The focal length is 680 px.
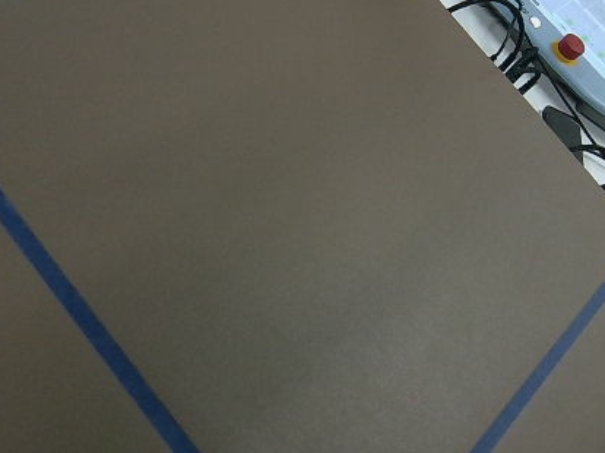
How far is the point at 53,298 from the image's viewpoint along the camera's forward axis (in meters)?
0.352

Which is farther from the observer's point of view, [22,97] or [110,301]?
[22,97]

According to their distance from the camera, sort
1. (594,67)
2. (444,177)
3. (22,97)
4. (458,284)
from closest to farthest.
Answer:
1. (22,97)
2. (458,284)
3. (444,177)
4. (594,67)

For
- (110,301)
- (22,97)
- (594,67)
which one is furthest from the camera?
(594,67)

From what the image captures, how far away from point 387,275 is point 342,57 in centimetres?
17.5

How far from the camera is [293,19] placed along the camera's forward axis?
0.500 m

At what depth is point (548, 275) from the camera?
0.491 m

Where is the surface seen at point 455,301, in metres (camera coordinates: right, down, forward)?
(0.102, 0.050, 0.448)

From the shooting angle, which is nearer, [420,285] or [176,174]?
[176,174]

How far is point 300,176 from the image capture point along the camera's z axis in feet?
1.451

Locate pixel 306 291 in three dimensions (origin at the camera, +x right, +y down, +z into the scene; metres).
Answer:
(0.002, 0.039, 0.408)

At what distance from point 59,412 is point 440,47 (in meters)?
0.397

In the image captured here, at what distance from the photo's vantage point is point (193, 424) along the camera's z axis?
0.352 metres

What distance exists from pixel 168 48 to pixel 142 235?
0.135 metres

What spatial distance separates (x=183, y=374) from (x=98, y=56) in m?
0.201

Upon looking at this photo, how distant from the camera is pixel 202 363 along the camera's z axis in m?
0.367

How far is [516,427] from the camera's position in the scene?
1.393 ft

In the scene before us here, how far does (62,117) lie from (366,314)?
0.212 meters

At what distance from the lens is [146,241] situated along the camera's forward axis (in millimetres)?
383

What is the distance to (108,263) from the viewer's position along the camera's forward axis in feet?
1.213

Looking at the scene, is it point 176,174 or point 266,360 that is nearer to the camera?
point 266,360

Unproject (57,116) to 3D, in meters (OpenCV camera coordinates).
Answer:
(-0.139, -0.063, 0.394)

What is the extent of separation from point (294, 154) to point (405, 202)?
0.085 m
